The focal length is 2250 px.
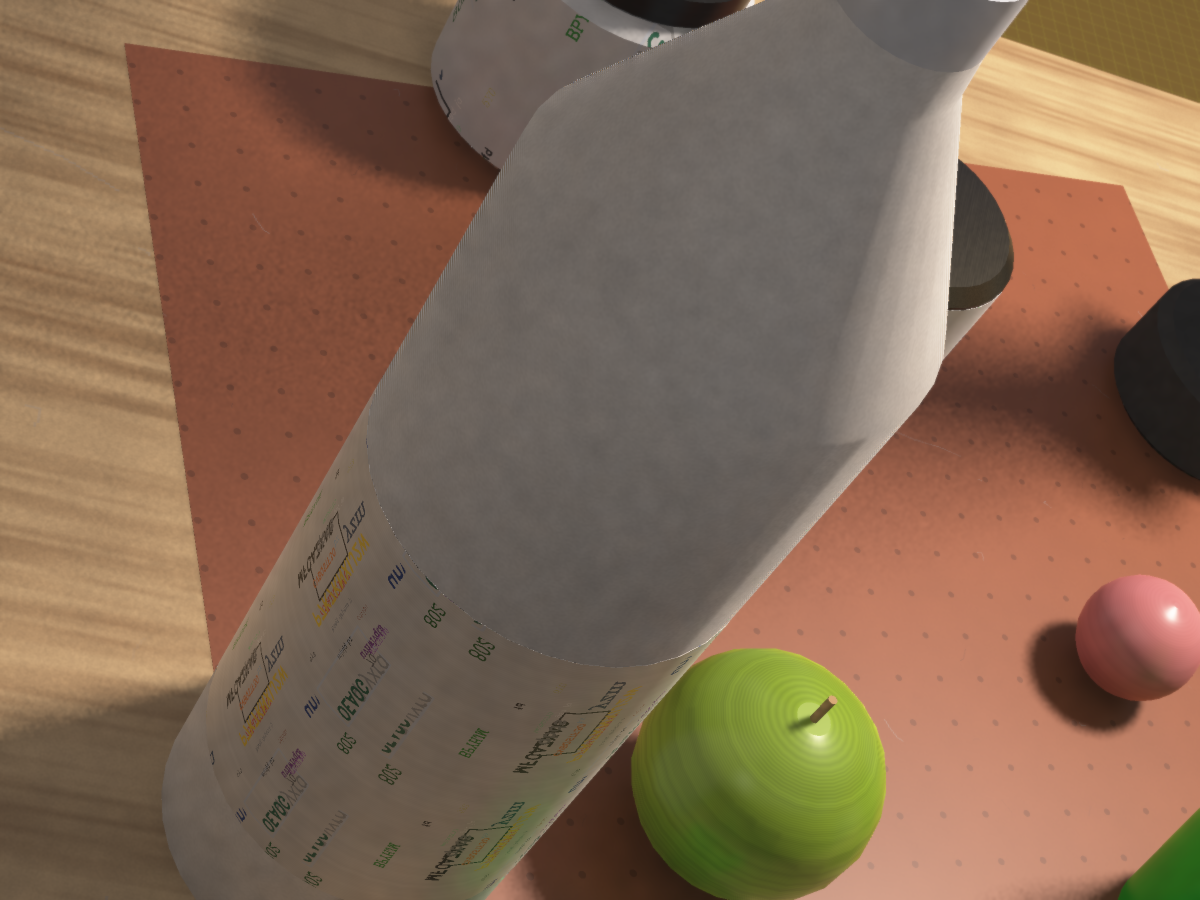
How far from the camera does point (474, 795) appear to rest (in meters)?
0.480

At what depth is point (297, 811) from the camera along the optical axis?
50.2 cm

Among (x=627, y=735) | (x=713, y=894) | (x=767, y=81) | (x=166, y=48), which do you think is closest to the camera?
(x=767, y=81)

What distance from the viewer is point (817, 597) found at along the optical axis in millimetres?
692

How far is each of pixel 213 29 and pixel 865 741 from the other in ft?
1.049

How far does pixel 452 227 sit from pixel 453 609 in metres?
0.301

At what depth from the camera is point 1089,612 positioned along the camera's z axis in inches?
27.79

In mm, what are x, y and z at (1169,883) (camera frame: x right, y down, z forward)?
(163, 124, 642)

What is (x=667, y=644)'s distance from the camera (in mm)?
441

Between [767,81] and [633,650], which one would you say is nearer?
[767,81]

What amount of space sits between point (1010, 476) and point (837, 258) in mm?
404

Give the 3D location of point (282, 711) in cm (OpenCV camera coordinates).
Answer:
(-6.9, 5.7, 49.0)

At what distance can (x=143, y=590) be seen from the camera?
0.593 metres

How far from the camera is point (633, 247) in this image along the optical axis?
0.376m

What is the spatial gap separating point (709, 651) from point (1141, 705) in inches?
6.17

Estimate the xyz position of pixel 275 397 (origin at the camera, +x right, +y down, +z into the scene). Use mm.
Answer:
(-94, -15, 649)

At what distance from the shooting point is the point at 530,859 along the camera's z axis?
23.40 inches

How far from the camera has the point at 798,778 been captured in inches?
22.44

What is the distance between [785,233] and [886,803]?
0.323 m

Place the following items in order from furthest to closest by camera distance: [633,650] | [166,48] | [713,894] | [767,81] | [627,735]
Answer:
[166,48] → [713,894] → [627,735] → [633,650] → [767,81]

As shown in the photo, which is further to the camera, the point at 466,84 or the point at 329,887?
the point at 466,84

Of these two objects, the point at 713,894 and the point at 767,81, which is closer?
the point at 767,81

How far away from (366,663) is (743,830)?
148 mm
